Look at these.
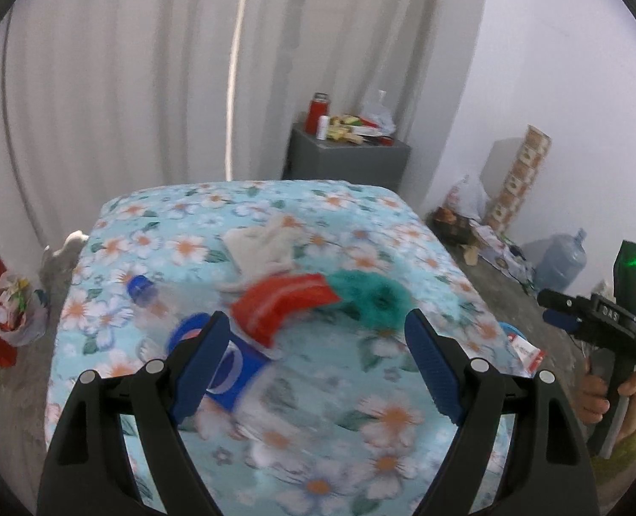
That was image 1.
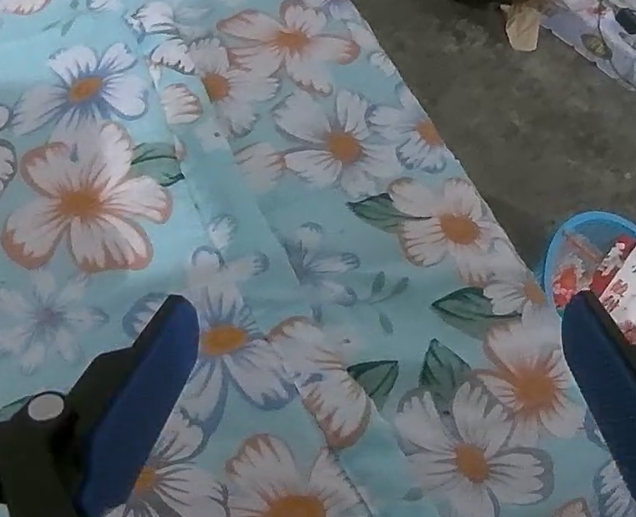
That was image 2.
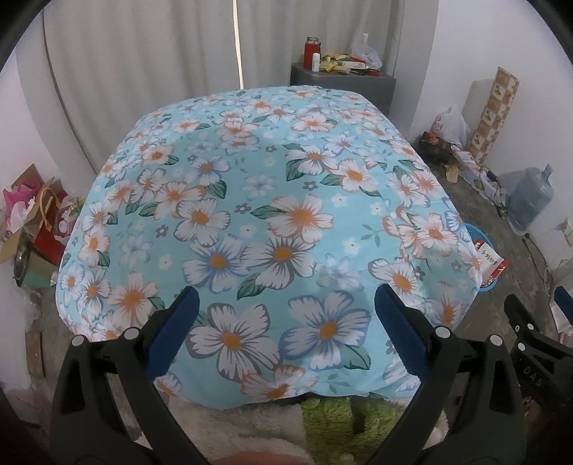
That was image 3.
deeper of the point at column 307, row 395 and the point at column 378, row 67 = the point at column 378, row 67
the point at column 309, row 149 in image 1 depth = 101.1 cm
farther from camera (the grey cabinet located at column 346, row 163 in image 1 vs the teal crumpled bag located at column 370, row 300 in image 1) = the grey cabinet
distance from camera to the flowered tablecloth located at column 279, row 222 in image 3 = 23.2 cm
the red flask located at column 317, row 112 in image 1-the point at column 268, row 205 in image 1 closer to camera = the point at column 268, row 205 in image 1
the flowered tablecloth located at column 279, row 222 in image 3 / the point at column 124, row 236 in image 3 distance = 19.6 cm
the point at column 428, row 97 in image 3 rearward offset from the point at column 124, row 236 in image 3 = 75.5 cm
